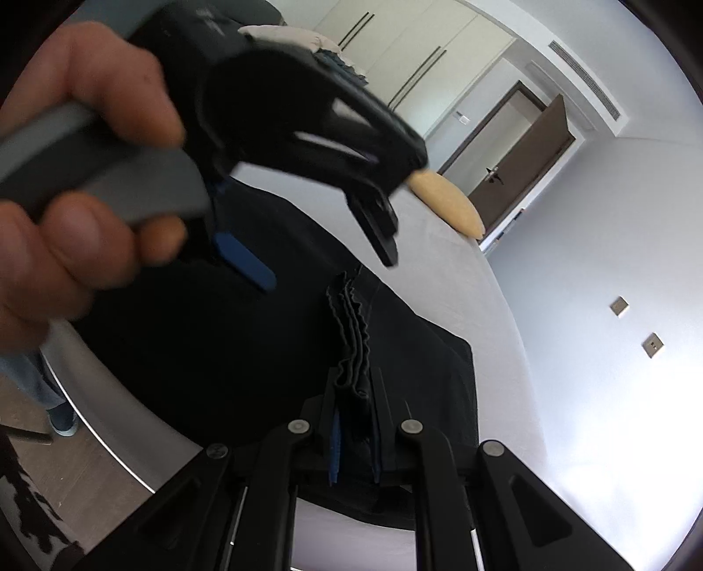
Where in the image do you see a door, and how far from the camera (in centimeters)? 523,149, 229 cm
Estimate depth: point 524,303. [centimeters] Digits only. 198
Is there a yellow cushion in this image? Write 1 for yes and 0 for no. 1
